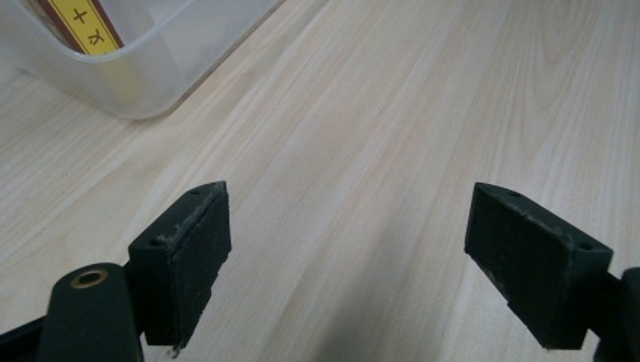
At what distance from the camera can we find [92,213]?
0.517 feet

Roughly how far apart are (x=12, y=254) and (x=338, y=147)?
0.16 metres

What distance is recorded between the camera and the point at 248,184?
165mm

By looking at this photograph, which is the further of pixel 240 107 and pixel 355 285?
pixel 240 107

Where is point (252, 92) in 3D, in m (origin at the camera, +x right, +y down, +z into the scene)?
(-0.041, -0.054, 0.198)

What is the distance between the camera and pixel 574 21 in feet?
0.76

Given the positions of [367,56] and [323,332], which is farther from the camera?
[367,56]

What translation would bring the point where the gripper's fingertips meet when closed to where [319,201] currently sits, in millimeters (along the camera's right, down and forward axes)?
(-10, 2, 47)

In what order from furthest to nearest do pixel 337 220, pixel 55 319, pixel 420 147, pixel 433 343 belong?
pixel 420 147 → pixel 337 220 → pixel 433 343 → pixel 55 319

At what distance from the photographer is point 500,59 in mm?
211

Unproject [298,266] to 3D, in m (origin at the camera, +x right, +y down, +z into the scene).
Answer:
(-0.010, 0.037, 0.144)

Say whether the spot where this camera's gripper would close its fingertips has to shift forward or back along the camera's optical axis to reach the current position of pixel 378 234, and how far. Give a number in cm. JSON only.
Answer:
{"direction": "forward", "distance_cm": 3.8}

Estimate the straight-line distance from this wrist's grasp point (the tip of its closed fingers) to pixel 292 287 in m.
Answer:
0.05

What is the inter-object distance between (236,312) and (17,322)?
87mm

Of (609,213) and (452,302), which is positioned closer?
(452,302)

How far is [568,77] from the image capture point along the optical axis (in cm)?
20.2

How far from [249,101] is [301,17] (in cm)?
8.7

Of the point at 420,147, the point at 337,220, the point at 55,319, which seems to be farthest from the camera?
the point at 420,147

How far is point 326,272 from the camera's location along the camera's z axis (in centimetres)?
14.3

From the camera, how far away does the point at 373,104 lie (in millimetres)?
192

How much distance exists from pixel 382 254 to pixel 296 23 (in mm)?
174

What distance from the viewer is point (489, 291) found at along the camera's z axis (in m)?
0.14

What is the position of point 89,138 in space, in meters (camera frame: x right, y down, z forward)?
(-0.128, -0.024, 0.181)

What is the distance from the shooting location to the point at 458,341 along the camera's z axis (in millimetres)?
128

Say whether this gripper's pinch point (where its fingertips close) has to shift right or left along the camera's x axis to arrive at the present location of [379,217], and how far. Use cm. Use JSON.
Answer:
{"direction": "right", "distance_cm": 1.9}

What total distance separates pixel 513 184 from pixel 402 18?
5.60 inches

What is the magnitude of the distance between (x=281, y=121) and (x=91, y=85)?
9.3 centimetres
